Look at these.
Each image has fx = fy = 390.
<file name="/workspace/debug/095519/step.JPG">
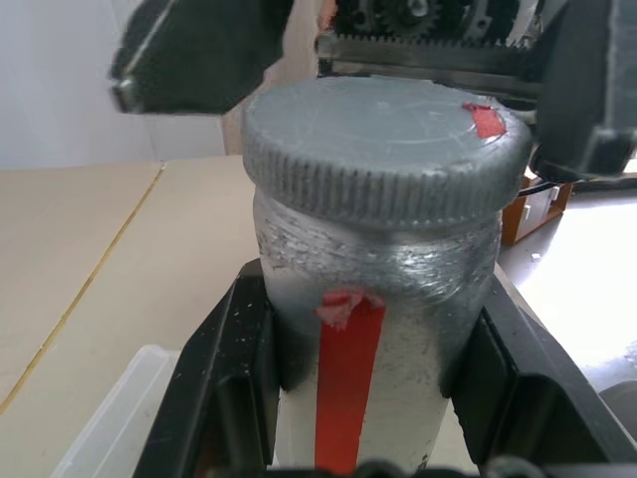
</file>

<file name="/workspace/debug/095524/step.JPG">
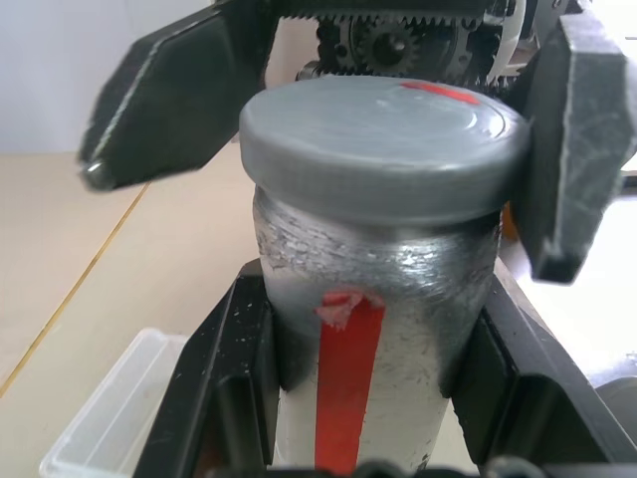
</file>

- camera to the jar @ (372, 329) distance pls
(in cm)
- about 6.0cm
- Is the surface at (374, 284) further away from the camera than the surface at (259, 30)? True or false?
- false
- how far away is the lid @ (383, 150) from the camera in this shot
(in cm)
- about 5.1cm
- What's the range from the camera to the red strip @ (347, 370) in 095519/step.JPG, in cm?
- about 6.5cm
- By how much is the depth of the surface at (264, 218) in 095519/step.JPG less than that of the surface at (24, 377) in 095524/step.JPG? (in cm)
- 20.1cm
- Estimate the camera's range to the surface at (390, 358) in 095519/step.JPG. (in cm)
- about 6.3cm
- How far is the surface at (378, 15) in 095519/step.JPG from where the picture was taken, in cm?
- about 9.9cm
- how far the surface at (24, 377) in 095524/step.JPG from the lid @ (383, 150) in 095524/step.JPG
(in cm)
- about 31.5cm
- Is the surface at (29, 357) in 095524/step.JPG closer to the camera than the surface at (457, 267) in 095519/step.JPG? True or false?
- false
